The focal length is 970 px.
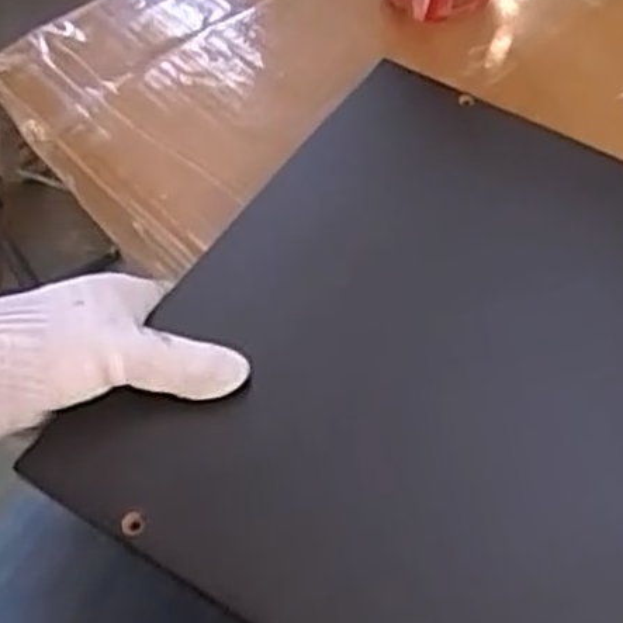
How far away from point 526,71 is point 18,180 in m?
1.110

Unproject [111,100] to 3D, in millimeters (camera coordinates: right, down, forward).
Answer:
(-117, -126, 578)

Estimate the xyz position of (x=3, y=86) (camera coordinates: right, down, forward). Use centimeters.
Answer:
(-18.4, -13.7, 59.7)

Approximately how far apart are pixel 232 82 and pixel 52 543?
0.883 feet

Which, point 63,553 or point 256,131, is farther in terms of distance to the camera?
point 256,131

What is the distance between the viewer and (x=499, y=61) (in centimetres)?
58.0

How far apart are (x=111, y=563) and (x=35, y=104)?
0.870 ft

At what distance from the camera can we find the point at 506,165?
53.6 centimetres

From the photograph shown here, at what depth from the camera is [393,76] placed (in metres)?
0.556

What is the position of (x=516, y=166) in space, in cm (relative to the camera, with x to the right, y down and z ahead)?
(11.6, -8.2, 53.4)

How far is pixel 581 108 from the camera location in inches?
22.19

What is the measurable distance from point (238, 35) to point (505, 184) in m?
0.202

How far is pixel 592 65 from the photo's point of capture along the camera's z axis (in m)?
0.578

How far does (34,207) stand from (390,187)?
3.667 feet

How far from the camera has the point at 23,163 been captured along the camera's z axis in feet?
4.887

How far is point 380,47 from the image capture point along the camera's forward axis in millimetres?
594

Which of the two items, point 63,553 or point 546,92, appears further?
point 546,92

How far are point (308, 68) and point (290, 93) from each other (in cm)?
2.8

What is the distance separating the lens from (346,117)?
0.531 meters

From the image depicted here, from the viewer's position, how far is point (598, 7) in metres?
0.604
